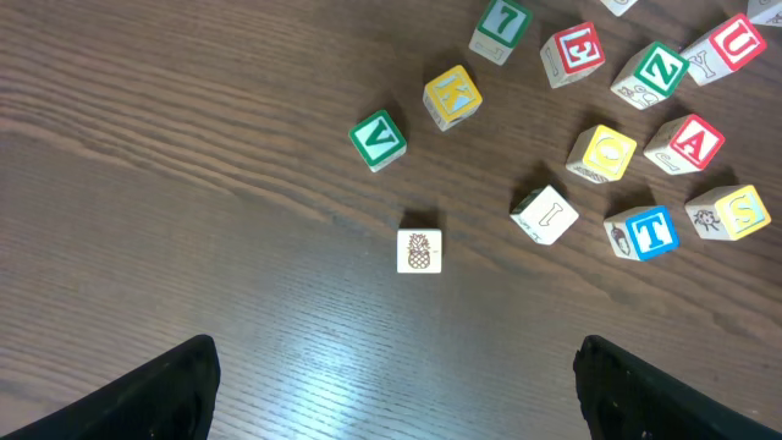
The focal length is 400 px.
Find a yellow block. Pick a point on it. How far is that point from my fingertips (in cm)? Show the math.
Where the fingertips would meet: at (390, 361), depth ≈ 9.5 cm
Yellow block: at (742, 213), depth ≈ 26.9 cm
Ahead = object depth − fingertip depth = 26.9 − 9.5 = 17.4 cm
Right of the fingertips ≈ 24.0 cm
Down from the fingertips ≈ -3.9 cm
Straight-line distance = √(ahead² + right² + down²) = √(17.4² + 24.0² + (-3.9)²) = 29.9 cm
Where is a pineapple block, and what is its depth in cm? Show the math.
Position in the image: (419, 242)
Edge pixels: (397, 251), (441, 251)
Apparent size = 441 − 397 = 44 px
True size ≈ 3.0 cm
Depth = focal length × true size ÷ apparent size = 400 × 3.0 ÷ 44 = 27.3 cm
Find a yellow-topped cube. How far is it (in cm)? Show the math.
Position in the image: (452, 97)
Edge pixels: (439, 77), (464, 118)
Apparent size = √((464 − 439)² + (118 − 77)²) = 48 px
True size ≈ 3.3 cm
Depth = focal length × true size ÷ apparent size = 400 × 3.3 ÷ 48 = 27.5 cm
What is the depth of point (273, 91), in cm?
30.4
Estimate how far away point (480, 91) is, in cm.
30.2
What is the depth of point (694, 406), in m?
0.06
